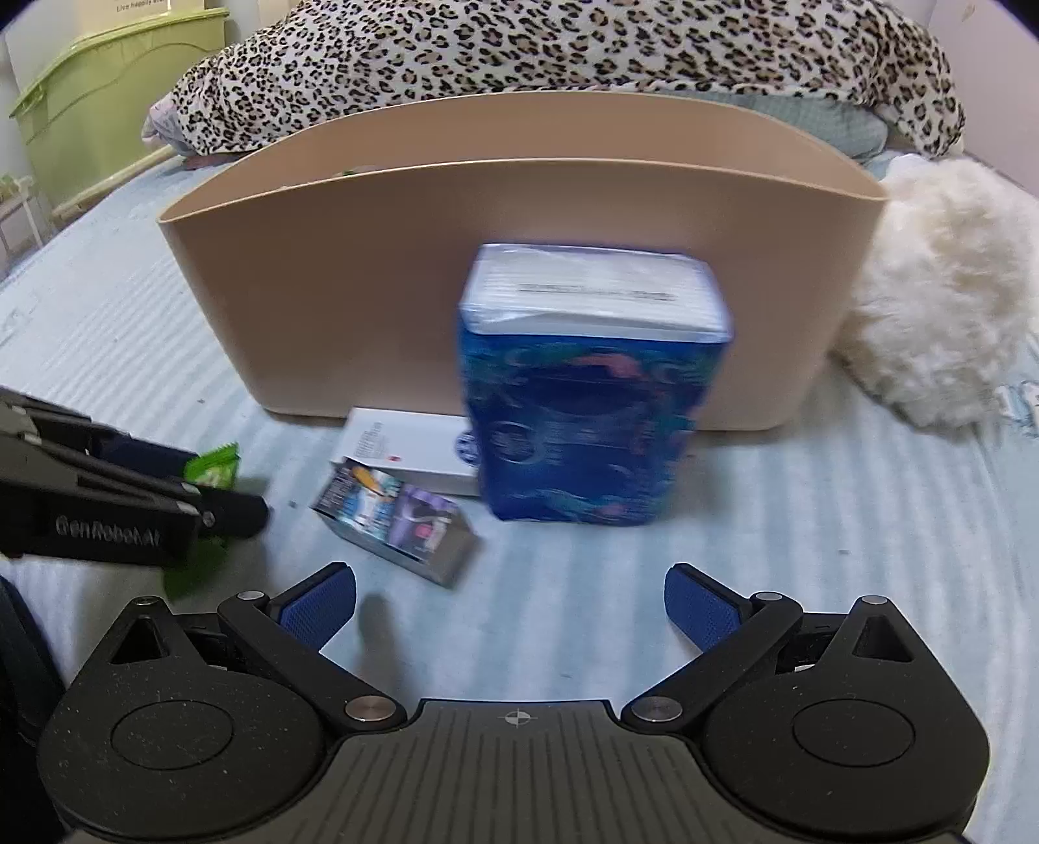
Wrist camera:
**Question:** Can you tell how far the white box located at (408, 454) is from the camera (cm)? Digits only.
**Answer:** 18.3

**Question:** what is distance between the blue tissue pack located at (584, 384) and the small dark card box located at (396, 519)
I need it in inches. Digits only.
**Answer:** 3.0

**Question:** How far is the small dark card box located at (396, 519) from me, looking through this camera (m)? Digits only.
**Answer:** 0.156

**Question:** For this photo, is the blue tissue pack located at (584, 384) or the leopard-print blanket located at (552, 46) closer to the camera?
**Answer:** blue tissue pack

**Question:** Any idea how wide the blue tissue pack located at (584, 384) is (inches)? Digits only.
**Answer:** 2.7

